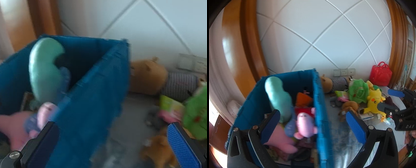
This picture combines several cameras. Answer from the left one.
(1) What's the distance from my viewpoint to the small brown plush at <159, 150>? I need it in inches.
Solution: I'd estimate 14.8 in.
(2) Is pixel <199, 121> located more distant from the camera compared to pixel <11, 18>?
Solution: Nope
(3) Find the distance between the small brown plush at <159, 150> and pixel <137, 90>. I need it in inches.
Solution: Somewhere around 13.4 in.
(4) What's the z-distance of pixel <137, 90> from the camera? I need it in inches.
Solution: It's about 26.6 in away.
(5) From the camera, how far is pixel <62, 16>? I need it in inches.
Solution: About 31.0 in from the camera.
